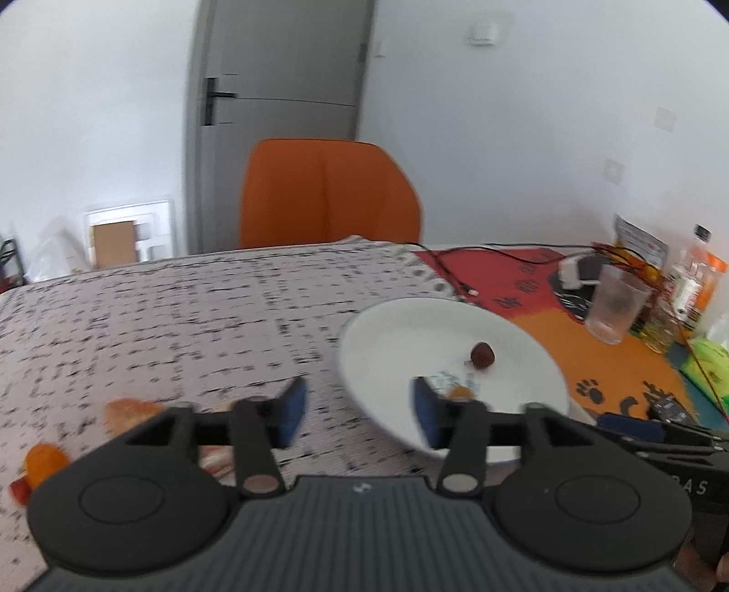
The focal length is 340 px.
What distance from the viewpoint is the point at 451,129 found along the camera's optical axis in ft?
3.466

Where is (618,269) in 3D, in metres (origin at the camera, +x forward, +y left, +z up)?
(0.411, -0.394, 0.053)

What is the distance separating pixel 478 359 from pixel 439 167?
1.022m

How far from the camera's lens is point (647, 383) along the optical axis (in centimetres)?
33.5

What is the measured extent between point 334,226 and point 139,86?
122.9 centimetres

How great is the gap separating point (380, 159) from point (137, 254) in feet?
4.212

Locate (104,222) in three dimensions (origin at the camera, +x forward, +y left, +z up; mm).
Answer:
(1231, 1224, 387)

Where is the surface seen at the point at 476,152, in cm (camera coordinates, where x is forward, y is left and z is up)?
(98.1, -36.9, 49.3)

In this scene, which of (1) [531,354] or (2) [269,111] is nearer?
(1) [531,354]

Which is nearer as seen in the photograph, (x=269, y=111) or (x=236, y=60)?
(x=236, y=60)

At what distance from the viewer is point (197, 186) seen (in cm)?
140.7

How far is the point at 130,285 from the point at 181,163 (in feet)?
4.180

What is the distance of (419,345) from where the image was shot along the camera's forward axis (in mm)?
327

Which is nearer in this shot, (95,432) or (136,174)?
(95,432)

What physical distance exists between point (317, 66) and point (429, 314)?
1.576 meters

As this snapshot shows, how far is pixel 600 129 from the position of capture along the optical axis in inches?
23.10

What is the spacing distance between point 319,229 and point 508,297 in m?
0.472

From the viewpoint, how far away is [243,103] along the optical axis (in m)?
1.302

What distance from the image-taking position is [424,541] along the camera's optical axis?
44mm

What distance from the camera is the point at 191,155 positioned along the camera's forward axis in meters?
1.314

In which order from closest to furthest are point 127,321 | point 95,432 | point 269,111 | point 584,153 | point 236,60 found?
1. point 95,432
2. point 127,321
3. point 584,153
4. point 236,60
5. point 269,111

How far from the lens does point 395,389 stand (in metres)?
0.276

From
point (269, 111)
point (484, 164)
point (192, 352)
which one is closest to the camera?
point (192, 352)
